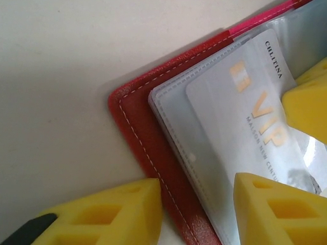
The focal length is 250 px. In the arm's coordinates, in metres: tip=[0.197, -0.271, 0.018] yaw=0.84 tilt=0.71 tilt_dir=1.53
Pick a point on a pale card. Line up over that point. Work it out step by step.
Pale card: at (254, 105)
Where the gripper would land: (195, 185)
Offset right in the picture ≈ 0.029 m
Offset up in the picture ≈ 0.029 m
Picture right, in the arm's axes = (cos(yaw), sin(yaw)) = (cos(0.84), sin(0.84)) = (0.667, 0.745)
Picture up, in the arm's axes = (-sin(yaw), cos(yaw)) = (-0.745, 0.667)
Move = offset right × picture right + offset up × picture up = 0.029 × (0.667, 0.745) + 0.029 × (-0.745, 0.667) = (-0.002, 0.041) m
Target = tip + move = (0.197, -0.271) + (-0.002, 0.041) = (0.195, -0.230) m
Length of the move = √((-0.002)² + 0.041²) = 0.041 m
Lined up to begin with (within 0.02 m)? 0.041 ≥ 0.02, so no
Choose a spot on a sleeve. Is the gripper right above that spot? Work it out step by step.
Sleeve: at (324, 23)
Where the gripper would land: (195, 185)
Offset right in the picture ≈ 0.085 m
Offset up in the picture ≈ 0.071 m
Picture right, in the arm's axes = (cos(yaw), sin(yaw)) = (cos(0.84), sin(0.84)) = (0.667, 0.745)
Picture up, in the arm's axes = (-sin(yaw), cos(yaw)) = (-0.745, 0.667)
Move = offset right × picture right + offset up × picture up = 0.085 × (0.667, 0.745) + 0.071 × (-0.745, 0.667) = (0.004, 0.111) m
Target = tip + move = (0.197, -0.271) + (0.004, 0.111) = (0.201, -0.160) m
Length of the move = √(0.004² + 0.111²) = 0.111 m
Lined up (within 0.02 m)? 0.111 ≥ 0.02, so no
